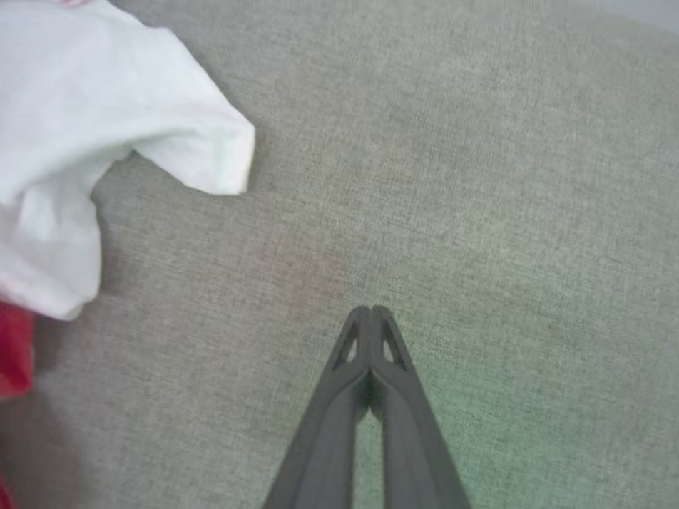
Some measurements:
Need depth of the spot at pixel 521,23 from the camera.
approximately 0.167 m
Less than 0.06 m between the lens and the white sleeve located at 88,127? Reply YES or NO.
NO
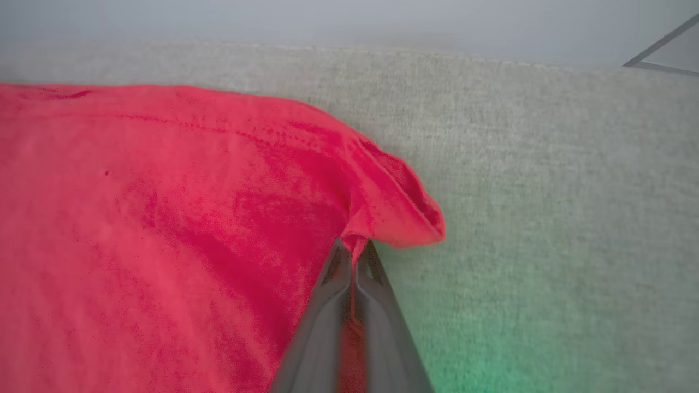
Need depth of the spot at pixel 652,268 from the camera.
approximately 0.108 m
Less than 0.057 m between the lens and the spot at pixel 551,365? Reply YES or NO.
NO
